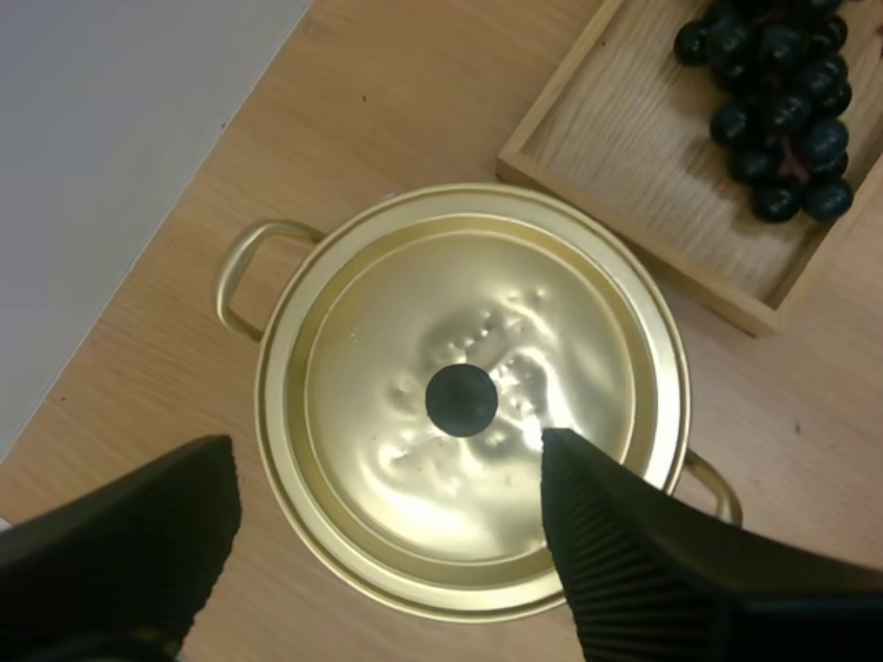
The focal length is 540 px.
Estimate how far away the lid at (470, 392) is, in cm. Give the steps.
Physical size: about 17.0 cm
Edges: (314, 551), (618, 243)
Size in pixels = sqrt((618 - 314)^2 + (551 - 243)^2) = 433 px
Distance from the camera = focal length * physical size / size in pixels = 540 * 17.0 / 433 = 21.2 cm
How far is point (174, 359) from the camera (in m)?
0.295
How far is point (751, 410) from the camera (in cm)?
27.1
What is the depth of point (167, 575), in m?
0.091
